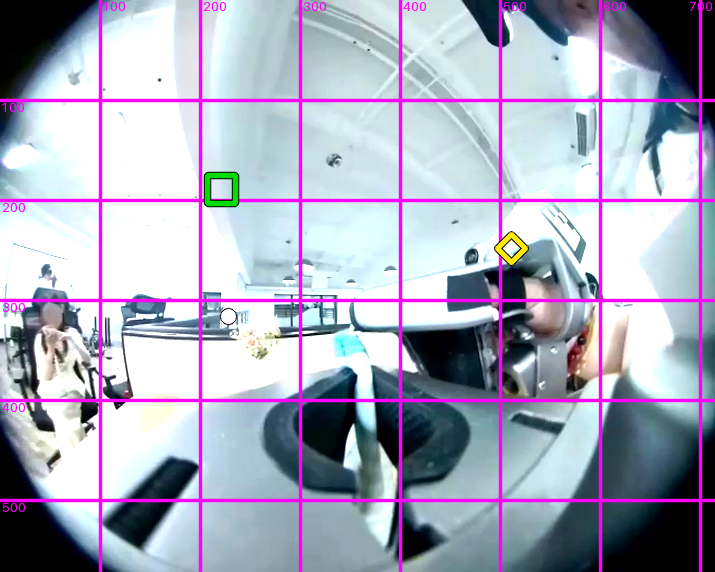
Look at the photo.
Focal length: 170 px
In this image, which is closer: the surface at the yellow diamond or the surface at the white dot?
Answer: The surface at the yellow diamond
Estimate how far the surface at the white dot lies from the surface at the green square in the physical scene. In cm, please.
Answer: Roughly 212.3 centimeters
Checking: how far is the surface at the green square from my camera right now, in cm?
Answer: Roughly 117.9 centimeters
